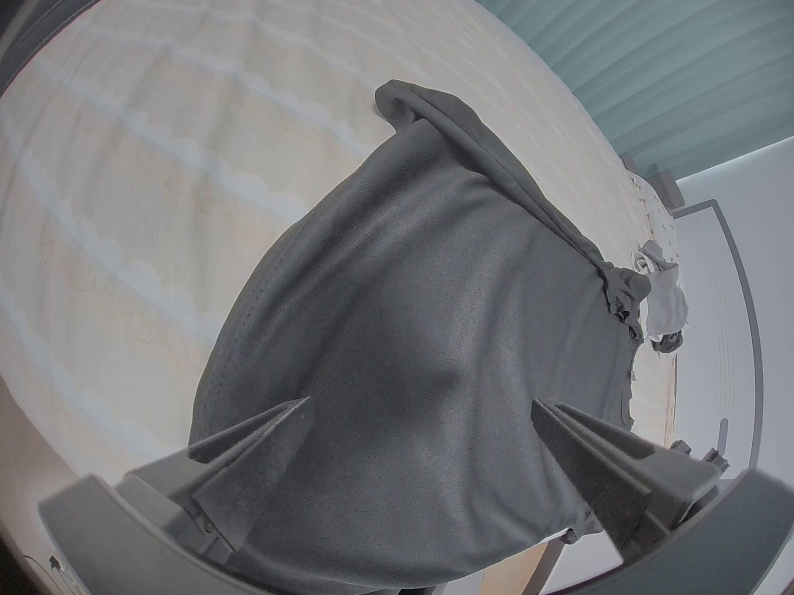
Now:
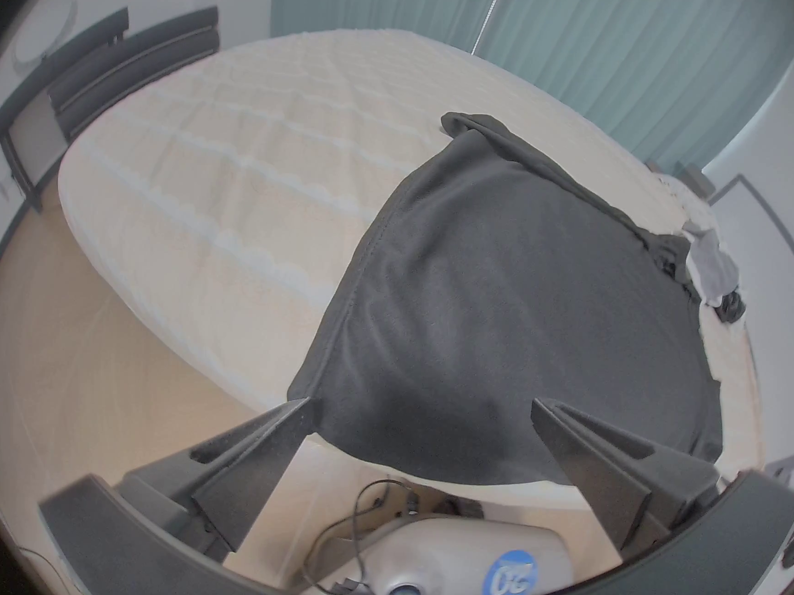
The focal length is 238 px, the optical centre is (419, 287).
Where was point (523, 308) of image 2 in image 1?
[429, 441]
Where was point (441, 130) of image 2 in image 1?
[376, 111]
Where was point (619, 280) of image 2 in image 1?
[564, 350]
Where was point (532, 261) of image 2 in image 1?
[459, 365]
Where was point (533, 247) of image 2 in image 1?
[466, 341]
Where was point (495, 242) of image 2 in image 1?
[410, 348]
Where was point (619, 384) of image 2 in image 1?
[527, 479]
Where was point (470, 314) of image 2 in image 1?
[358, 466]
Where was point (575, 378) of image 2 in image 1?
[476, 494]
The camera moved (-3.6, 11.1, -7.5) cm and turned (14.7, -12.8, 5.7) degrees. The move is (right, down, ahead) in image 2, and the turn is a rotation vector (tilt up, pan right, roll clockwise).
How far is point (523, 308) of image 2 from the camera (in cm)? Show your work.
Match in image 1: (429, 441)
Lens distortion: too large to triangulate
Depth by eye ~ 17.7 cm
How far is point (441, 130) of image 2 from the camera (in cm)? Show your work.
Match in image 1: (376, 111)
Lens distortion: too large to triangulate
Depth by eye ~ 28.1 cm
